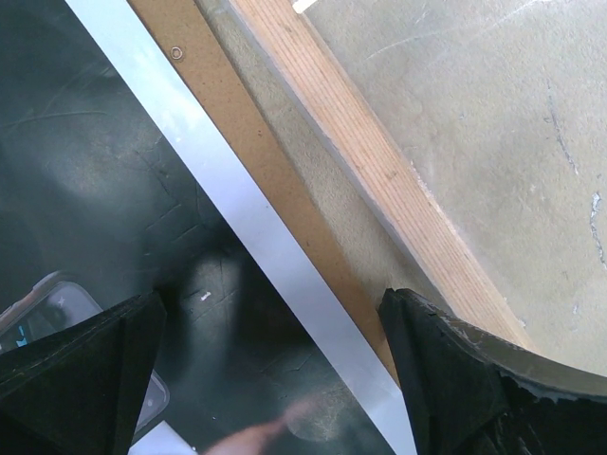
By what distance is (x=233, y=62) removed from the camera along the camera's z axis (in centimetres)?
14.1

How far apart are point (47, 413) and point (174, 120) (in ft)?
0.316

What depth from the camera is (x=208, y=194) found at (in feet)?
0.475

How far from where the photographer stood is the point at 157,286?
14.9 centimetres

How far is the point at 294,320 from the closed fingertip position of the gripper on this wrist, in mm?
12

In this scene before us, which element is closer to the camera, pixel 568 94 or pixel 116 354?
pixel 116 354

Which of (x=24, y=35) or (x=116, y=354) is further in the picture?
(x=24, y=35)

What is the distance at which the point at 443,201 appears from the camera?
0.152m

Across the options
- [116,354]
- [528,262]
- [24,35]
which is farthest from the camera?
[528,262]

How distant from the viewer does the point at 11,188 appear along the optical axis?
0.142 m

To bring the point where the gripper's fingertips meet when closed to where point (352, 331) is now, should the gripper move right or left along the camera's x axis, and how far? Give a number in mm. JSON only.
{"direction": "right", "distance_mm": 29}

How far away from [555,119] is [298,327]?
12.1 cm

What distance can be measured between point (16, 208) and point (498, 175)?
0.575 feet

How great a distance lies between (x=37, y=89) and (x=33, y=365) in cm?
10.1

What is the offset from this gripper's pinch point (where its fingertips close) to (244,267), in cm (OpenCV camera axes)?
(-1.2, -1.2, 0.2)

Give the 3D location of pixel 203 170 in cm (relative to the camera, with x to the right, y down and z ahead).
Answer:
(-3.5, -2.0, 14.3)

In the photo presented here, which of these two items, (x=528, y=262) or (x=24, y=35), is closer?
(x=24, y=35)

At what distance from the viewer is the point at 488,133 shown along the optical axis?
0.149 meters

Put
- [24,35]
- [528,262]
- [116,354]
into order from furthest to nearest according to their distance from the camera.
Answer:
[528,262], [24,35], [116,354]

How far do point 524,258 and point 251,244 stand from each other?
0.340ft

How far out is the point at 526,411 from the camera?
0.216ft

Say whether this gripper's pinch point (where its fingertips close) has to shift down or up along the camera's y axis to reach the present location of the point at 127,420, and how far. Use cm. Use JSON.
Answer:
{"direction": "down", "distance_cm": 2.9}

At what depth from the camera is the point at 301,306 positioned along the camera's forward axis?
0.152 m

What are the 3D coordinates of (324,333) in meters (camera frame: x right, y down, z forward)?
(0.008, 0.040, 0.154)

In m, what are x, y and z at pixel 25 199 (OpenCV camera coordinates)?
(-0.099, -0.010, 0.142)

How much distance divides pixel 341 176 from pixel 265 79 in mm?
44

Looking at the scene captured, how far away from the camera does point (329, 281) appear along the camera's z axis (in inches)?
5.98
